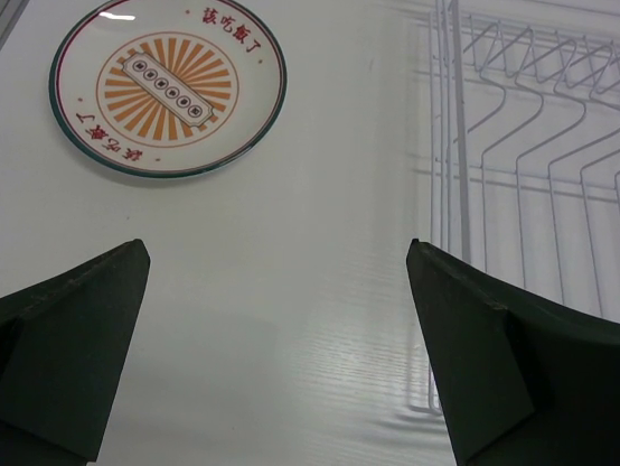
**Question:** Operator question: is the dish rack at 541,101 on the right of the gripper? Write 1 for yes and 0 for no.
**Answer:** 1

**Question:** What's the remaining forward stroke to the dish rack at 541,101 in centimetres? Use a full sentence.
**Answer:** Only counting the approach direction, the dish rack at 541,101 is forward of the fingertip plane by 27.5 centimeters.

